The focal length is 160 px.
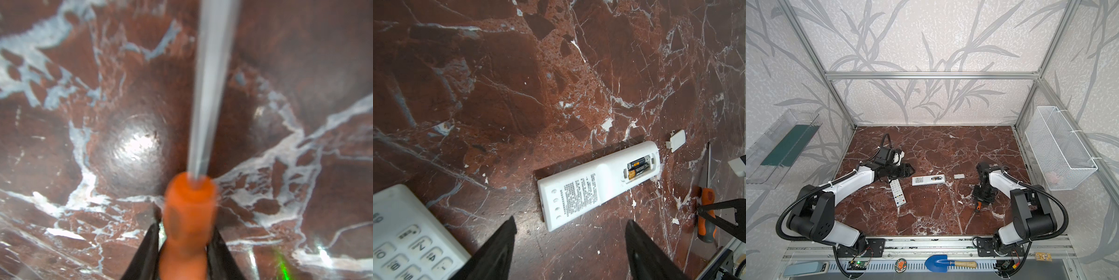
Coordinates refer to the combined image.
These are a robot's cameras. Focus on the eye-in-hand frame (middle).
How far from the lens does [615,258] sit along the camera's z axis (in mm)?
219

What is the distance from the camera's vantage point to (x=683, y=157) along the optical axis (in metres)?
0.29

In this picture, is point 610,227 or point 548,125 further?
point 610,227

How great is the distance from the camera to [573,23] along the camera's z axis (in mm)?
179

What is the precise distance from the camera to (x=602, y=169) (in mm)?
179

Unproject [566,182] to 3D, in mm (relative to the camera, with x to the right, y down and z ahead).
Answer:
(8, 41, 162)

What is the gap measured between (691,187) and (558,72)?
347 millimetres

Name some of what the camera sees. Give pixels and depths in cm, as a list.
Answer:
- white remote (588, 189): 17.2 cm
- marble tabletop (492, 97): 14.6 cm

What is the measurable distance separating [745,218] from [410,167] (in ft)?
1.49

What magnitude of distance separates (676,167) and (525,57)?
313mm

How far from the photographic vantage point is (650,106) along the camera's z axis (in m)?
0.24

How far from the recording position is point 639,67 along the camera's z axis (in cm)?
23.0

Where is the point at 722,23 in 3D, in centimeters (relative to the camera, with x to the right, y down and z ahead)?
(39.6, -26.4, 35.3)

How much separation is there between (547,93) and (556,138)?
0.05 meters

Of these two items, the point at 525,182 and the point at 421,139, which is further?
the point at 525,182

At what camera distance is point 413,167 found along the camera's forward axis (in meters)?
0.12

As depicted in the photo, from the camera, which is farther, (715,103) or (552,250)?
(715,103)

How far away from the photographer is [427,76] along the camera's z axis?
12.7 cm
